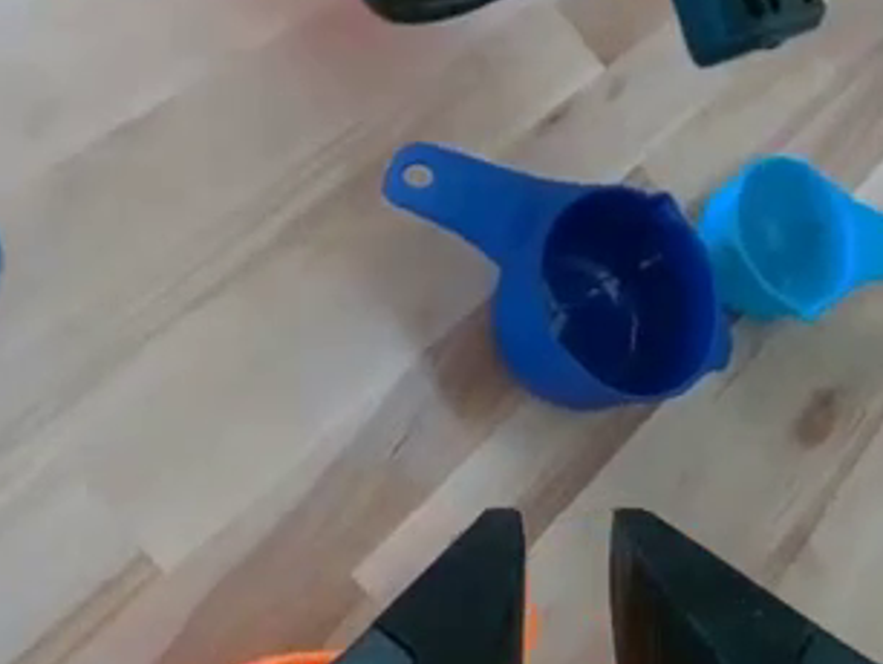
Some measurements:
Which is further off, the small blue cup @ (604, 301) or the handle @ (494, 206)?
Looks like the small blue cup.
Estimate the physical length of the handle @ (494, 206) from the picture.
Approximately 61mm.
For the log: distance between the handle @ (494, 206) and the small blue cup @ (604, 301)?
approx 88mm
